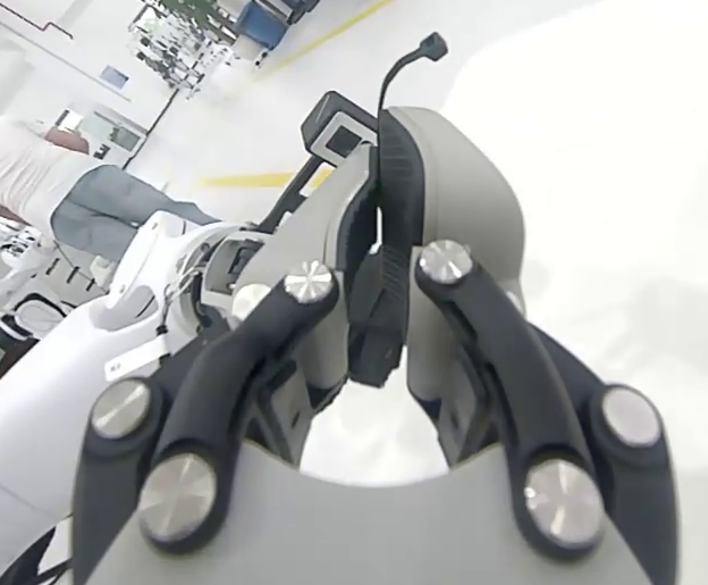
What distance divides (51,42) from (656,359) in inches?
289.74

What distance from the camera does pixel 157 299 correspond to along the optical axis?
341 millimetres

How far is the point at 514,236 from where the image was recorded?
0.329 feet

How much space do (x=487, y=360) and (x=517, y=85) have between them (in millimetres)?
531

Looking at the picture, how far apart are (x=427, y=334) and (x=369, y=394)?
1.411ft

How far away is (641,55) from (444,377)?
443mm

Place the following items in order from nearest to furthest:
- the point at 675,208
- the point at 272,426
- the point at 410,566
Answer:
the point at 410,566
the point at 272,426
the point at 675,208

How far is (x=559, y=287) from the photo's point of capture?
0.39 meters

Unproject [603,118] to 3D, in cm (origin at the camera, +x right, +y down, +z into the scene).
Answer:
(21.9, -15.0, 40.7)

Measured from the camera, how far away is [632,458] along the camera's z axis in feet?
0.23

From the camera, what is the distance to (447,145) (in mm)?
104

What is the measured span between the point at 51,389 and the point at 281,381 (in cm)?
30.7

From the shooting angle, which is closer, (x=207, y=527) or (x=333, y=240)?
(x=207, y=527)

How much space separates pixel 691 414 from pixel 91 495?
1.004 feet

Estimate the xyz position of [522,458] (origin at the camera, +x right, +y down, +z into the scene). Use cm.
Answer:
(2.1, 1.8, 6.8)

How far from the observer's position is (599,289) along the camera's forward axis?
0.36m

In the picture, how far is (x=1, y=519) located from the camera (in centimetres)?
34.6

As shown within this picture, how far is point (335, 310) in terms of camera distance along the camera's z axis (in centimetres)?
8.9

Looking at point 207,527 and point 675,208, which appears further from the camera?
point 675,208

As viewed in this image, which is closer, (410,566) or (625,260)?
(410,566)

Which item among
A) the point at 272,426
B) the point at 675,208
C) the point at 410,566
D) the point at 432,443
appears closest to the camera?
the point at 410,566

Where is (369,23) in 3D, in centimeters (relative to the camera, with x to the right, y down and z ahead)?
(10.6, -184.1, 312.9)

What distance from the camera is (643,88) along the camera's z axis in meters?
0.38
